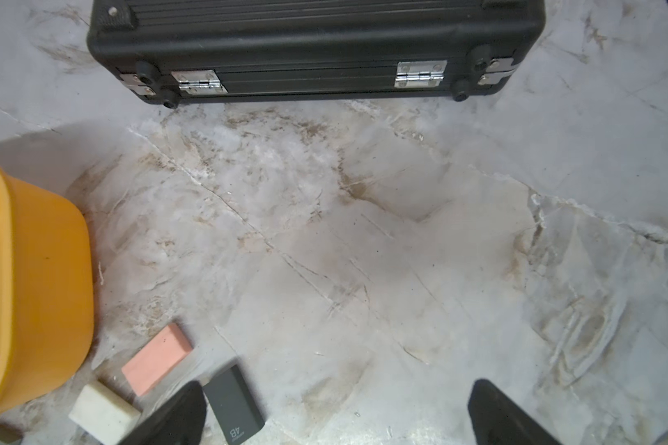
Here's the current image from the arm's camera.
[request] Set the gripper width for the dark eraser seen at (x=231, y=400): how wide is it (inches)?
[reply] 1.1
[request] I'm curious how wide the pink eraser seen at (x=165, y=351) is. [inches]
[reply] 1.0
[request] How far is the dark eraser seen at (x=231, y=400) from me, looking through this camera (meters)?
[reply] 0.191
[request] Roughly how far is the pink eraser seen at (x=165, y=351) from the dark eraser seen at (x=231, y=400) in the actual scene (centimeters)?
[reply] 5.9
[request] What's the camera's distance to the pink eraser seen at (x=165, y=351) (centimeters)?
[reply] 20.1
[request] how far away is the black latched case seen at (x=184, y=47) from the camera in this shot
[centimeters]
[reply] 18.1
